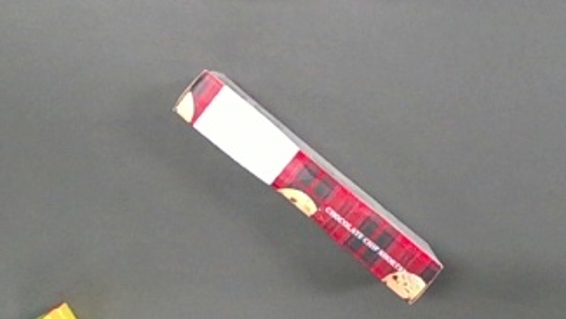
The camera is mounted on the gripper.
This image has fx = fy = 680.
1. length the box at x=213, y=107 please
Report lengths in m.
0.229 m
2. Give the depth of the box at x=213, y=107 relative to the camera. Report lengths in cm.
49.5 cm
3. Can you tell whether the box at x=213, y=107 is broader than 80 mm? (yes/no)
no
